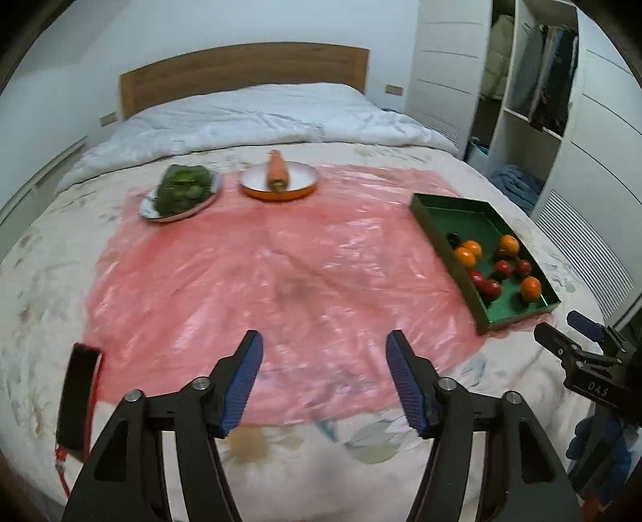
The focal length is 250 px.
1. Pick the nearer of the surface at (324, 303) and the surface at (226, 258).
Looks like the surface at (324, 303).
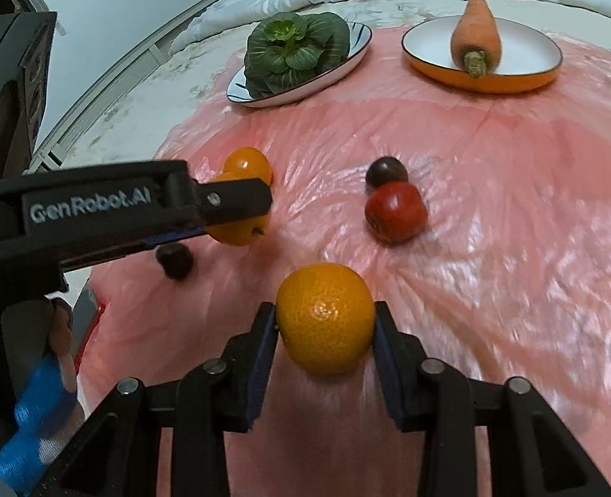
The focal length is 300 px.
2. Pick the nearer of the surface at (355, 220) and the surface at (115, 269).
Looks like the surface at (355, 220).
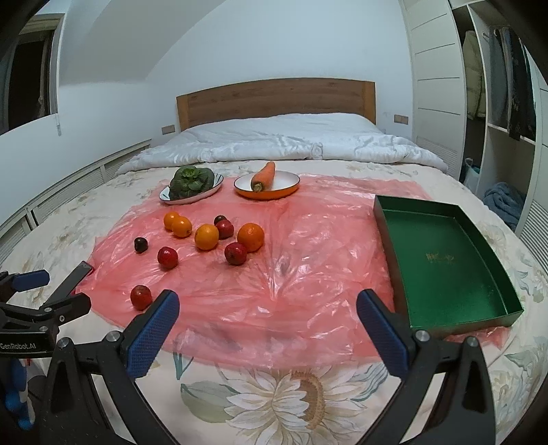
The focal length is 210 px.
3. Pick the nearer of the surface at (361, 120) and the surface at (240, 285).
Looks like the surface at (240, 285).
